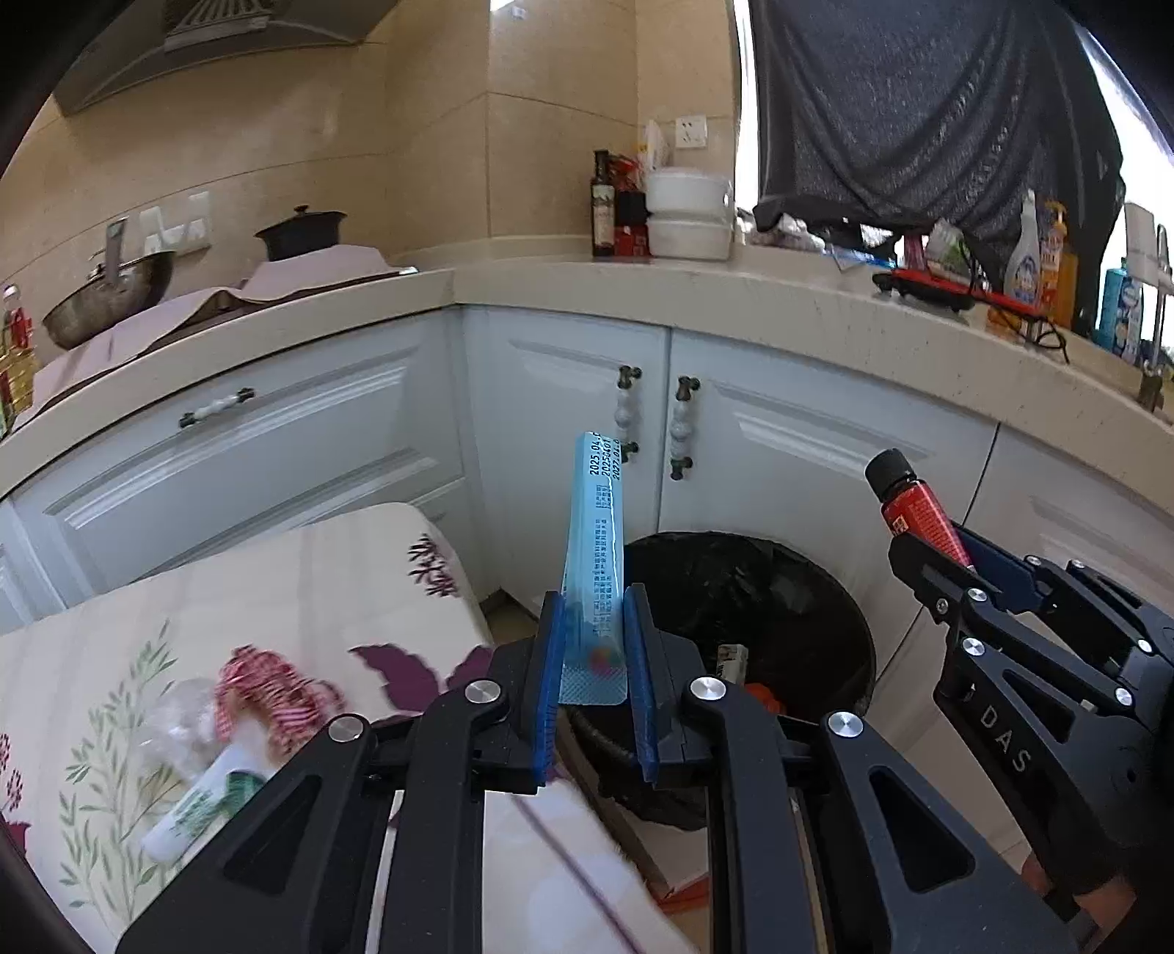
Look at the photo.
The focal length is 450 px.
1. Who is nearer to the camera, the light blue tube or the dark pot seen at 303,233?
the light blue tube
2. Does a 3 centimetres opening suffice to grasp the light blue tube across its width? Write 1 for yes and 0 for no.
1
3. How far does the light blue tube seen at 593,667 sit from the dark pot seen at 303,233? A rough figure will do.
90 centimetres
